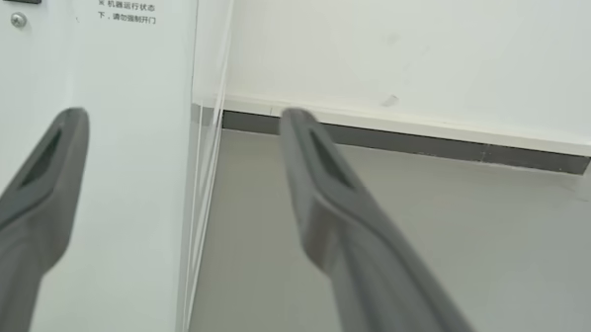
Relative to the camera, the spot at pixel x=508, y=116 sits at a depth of 97.8 centimeters.
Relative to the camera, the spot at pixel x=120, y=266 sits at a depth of 33.7 centimeters.
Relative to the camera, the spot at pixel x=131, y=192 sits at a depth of 29.3 centimeters.
